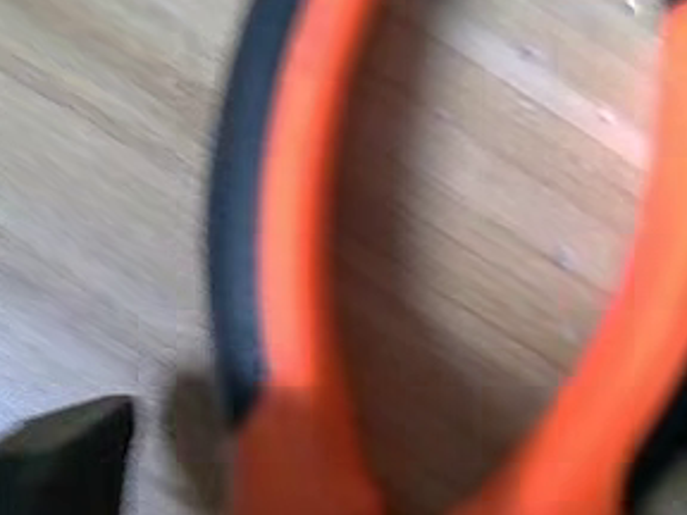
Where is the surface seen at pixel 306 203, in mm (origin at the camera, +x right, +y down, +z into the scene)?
(-4, -5, 98)

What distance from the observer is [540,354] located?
4.22 inches

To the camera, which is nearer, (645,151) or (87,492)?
(87,492)

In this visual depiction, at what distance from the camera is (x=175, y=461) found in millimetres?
111

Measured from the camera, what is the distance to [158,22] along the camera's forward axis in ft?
0.388

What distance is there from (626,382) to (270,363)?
3.5 centimetres

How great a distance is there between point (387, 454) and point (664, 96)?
49mm

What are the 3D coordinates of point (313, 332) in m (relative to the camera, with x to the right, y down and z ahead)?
(-0.003, 0.008, 0.096)

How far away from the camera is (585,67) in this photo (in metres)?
0.113

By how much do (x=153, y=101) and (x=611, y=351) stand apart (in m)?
0.062

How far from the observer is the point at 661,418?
92 millimetres

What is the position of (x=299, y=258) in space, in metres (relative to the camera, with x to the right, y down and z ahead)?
(-0.005, 0.000, 0.097)

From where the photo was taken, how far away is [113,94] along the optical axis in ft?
0.386

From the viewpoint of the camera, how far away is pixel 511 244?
0.360 ft

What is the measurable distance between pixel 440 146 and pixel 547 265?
0.061 ft

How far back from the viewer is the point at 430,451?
106 millimetres

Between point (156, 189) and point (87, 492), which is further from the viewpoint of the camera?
point (156, 189)

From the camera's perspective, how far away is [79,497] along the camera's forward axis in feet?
0.257

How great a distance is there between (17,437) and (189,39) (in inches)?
2.22

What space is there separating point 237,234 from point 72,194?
2.9 cm

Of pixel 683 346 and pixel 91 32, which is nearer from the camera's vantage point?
pixel 683 346
